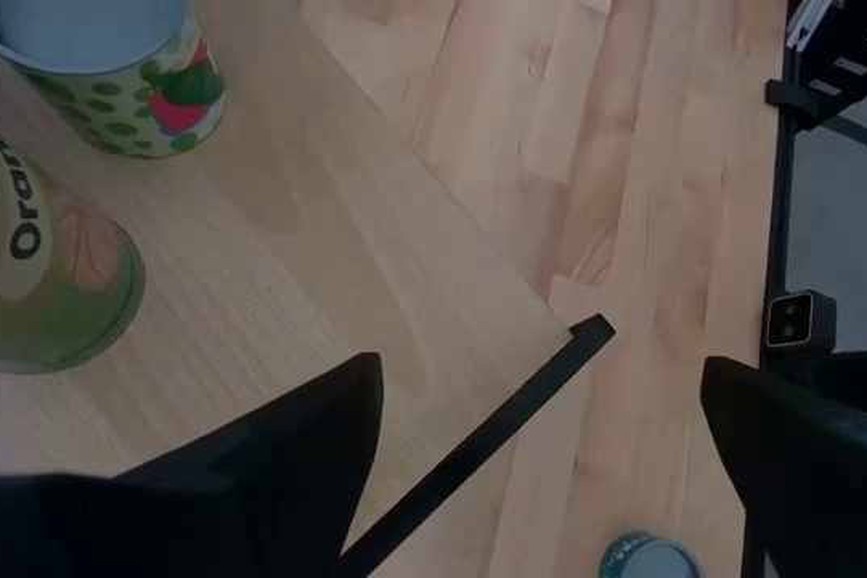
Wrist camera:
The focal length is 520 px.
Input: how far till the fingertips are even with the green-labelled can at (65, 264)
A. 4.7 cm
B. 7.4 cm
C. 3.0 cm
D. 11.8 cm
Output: A
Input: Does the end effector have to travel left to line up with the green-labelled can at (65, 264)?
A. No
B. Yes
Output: B
